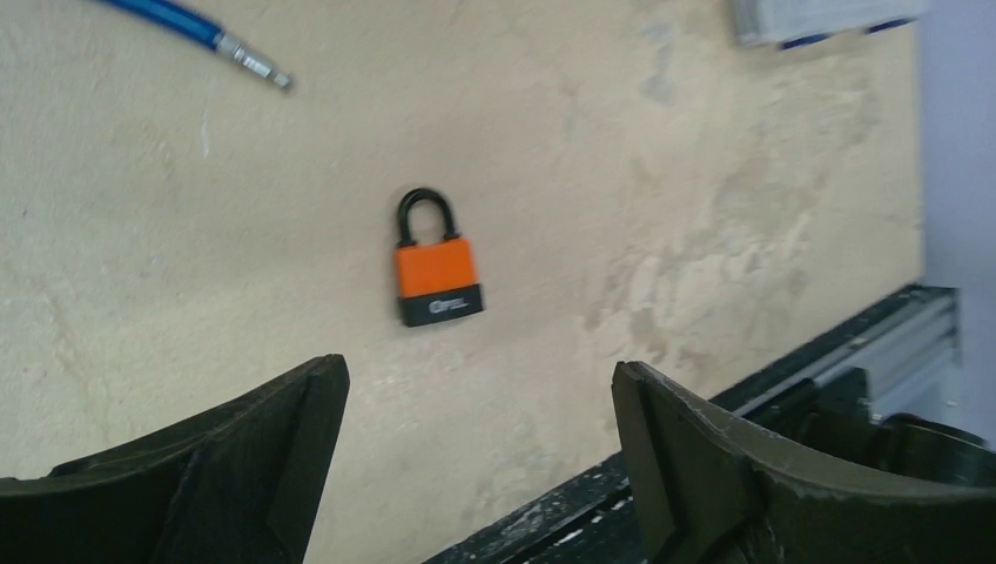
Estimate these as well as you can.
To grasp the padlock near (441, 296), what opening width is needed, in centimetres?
4.2
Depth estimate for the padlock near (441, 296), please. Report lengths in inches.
10.6
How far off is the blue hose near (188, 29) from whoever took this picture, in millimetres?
217
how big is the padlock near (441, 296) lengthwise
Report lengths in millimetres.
72
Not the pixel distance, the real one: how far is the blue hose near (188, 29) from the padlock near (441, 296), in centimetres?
16.5
